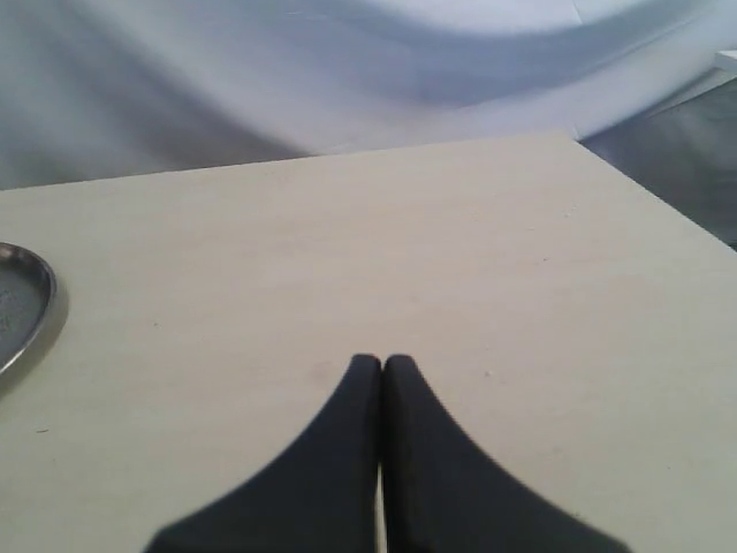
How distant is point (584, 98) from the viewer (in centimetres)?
110.1

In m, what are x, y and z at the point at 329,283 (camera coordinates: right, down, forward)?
(-0.030, 0.025, 0.456)

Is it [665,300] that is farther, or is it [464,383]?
[665,300]

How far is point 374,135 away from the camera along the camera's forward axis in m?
1.069

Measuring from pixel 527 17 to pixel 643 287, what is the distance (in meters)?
0.719

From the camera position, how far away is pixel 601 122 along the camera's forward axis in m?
1.131

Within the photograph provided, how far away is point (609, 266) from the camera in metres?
0.464

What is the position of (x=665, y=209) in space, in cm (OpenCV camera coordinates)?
(28.2, -4.2, 54.1)

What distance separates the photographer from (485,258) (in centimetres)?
47.9

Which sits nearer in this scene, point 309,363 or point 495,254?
point 309,363

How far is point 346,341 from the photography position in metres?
0.398

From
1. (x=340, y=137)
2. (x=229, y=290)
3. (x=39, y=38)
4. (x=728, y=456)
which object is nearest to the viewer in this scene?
(x=728, y=456)

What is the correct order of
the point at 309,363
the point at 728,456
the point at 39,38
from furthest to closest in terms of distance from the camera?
the point at 39,38
the point at 309,363
the point at 728,456

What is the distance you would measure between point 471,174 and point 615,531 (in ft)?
1.336

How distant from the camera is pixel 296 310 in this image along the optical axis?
0.429 meters

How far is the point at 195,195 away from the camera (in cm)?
59.7

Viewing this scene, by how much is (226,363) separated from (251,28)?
0.681 meters

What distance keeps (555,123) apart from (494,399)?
89.7 cm

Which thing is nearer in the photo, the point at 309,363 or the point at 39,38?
the point at 309,363

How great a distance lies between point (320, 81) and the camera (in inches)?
38.67

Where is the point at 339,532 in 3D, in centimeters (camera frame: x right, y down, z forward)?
(-0.3, 2.7, 5.6)

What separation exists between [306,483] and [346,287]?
382mm

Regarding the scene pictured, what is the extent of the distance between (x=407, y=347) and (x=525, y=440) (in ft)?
0.329
